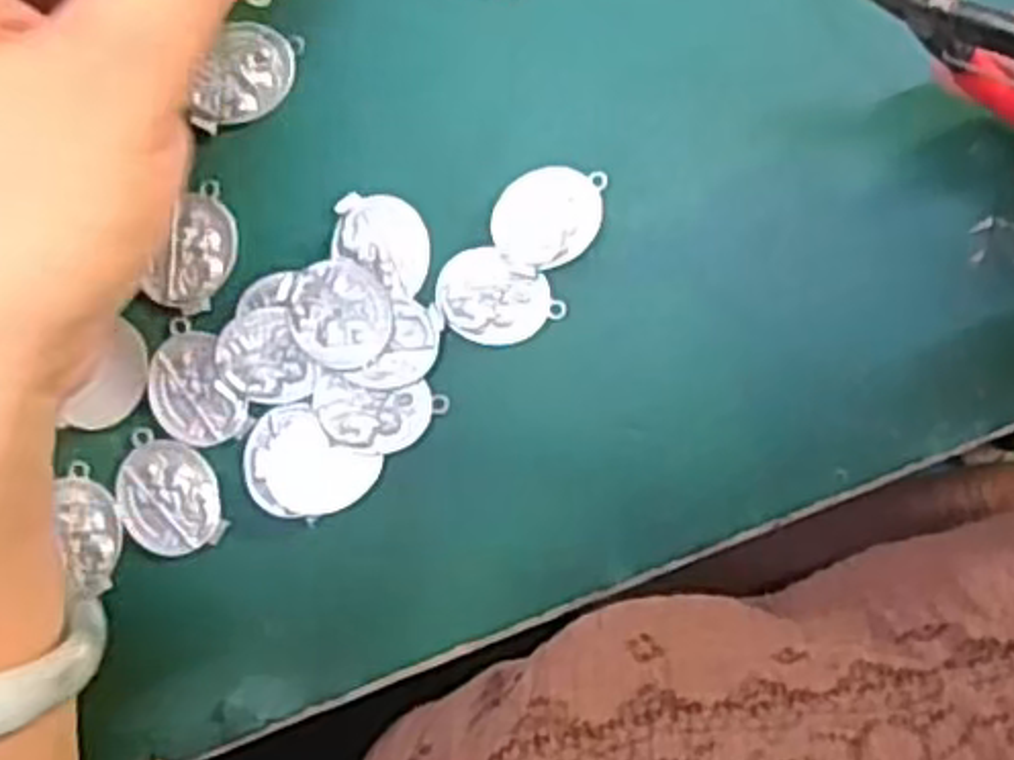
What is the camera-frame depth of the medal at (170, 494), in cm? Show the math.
Edge pixels: (168, 438), (168, 559)
Actual size across the line of sight ≈ 2.7 cm
Size in pixels = 559 - 438 = 121 px
Focal length ≈ 1170 px
Depth = focal length · actual size / size in pixels = 1170 · 2.7 / 121 = 26.1 cm
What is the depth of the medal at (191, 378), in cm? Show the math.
Edge pixels: (198, 330), (198, 449)
Actual size across the line of sight ≈ 2.6 cm
Size in pixels = 449 - 330 = 119 px
Depth = focal length · actual size / size in pixels = 1170 · 2.6 / 119 = 25.6 cm
